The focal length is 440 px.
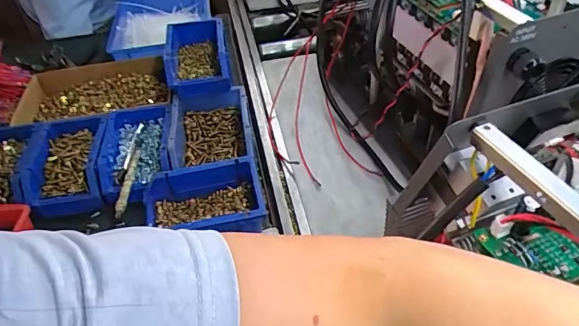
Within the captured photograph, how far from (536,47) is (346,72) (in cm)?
43.7

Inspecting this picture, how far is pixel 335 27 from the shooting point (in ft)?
2.84

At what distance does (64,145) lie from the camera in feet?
2.27

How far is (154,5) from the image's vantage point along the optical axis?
1060 millimetres

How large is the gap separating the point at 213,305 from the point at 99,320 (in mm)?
47

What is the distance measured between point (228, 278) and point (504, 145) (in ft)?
0.77

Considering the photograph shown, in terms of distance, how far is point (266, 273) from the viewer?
20.8cm

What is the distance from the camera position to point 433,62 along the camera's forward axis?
2.144ft

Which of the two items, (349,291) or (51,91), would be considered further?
(51,91)

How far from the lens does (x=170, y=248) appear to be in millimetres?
210

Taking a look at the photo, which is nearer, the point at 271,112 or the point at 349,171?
the point at 349,171

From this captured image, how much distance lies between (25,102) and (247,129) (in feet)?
1.52

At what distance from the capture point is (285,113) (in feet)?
2.76

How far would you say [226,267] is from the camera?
0.21 metres

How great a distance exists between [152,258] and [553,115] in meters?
0.37

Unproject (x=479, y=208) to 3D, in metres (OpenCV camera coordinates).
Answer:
(0.151, 0.036, 0.351)

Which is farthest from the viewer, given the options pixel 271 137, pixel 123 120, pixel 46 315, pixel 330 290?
pixel 271 137

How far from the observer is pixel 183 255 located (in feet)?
0.68

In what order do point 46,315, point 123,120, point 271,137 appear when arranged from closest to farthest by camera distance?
1. point 46,315
2. point 123,120
3. point 271,137

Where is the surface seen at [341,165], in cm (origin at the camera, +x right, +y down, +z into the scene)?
(8.7, 0.4, 73.7)

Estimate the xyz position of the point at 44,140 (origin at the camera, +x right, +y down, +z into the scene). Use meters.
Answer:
(-0.389, -0.036, 0.699)

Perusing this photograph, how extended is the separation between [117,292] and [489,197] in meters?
0.28

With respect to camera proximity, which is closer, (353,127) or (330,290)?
(330,290)
